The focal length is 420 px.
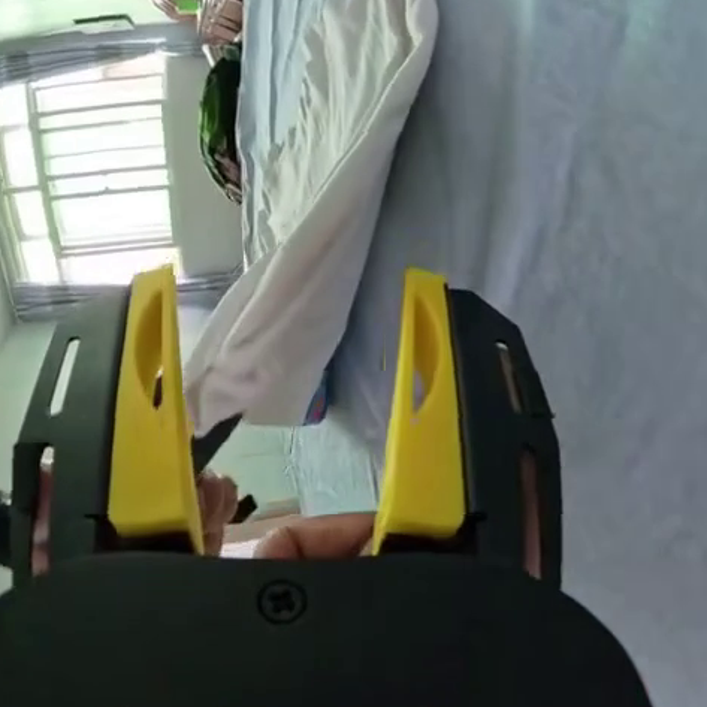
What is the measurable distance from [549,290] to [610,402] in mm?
55

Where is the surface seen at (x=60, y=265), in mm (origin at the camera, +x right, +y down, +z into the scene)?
(-3045, -838, 3578)

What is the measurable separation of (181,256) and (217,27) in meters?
2.38

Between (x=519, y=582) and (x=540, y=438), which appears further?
(x=540, y=438)

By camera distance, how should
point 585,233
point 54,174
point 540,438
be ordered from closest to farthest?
point 540,438
point 585,233
point 54,174

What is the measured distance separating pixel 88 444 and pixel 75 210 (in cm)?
446.9

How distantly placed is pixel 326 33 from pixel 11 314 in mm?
4912

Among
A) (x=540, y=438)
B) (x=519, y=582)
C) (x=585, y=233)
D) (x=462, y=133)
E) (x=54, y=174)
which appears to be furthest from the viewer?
(x=54, y=174)

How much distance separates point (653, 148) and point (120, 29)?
397.9 cm

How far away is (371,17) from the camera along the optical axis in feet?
0.78

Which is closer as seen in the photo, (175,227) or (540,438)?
(540,438)

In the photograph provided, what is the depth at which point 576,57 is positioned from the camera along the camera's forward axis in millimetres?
126

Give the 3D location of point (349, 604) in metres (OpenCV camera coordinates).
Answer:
(0.000, 0.033, 0.051)

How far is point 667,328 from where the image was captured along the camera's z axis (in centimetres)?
12.5

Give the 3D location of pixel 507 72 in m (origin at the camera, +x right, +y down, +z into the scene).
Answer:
(0.077, -0.126, 0.160)

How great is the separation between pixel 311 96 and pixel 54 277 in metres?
4.53

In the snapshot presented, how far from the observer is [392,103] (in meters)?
0.23

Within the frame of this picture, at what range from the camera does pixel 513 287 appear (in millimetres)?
198

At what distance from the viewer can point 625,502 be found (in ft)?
0.49

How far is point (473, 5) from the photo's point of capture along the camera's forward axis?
163 mm

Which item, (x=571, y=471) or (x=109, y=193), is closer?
(x=571, y=471)

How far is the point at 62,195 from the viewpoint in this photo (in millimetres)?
3208

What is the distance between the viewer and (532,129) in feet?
0.52
